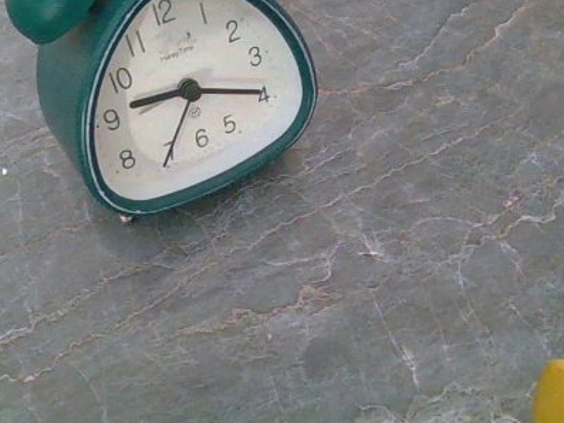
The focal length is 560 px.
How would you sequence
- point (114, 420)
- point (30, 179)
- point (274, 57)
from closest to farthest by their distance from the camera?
point (114, 420) < point (274, 57) < point (30, 179)

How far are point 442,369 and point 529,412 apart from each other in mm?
25

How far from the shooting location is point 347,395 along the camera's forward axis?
0.165m

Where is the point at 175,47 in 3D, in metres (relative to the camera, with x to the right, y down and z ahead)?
(-0.032, -0.049, 0.160)

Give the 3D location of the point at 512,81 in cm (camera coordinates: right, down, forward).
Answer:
(10.1, -5.7, 24.6)

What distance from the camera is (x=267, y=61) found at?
182mm

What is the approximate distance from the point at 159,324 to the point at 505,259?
0.384 feet

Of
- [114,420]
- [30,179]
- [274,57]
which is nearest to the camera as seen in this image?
[114,420]

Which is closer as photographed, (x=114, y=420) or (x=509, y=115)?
(x=114, y=420)

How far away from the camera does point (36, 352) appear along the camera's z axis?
0.173m

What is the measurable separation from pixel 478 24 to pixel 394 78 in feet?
0.200

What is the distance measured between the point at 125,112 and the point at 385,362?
0.108m

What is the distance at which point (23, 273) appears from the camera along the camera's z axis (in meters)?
0.190

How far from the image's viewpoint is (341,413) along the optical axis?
0.532ft

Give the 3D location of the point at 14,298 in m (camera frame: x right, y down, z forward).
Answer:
(-0.090, 0.029, 0.184)

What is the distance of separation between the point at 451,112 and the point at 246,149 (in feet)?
0.310

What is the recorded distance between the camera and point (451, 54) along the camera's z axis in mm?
258

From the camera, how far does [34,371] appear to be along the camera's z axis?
0.556 ft

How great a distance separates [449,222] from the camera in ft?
0.661

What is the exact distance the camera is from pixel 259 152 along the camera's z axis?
0.198 m

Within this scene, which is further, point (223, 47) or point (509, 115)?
point (509, 115)

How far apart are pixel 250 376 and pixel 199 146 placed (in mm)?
75

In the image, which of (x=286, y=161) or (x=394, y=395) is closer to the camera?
(x=394, y=395)
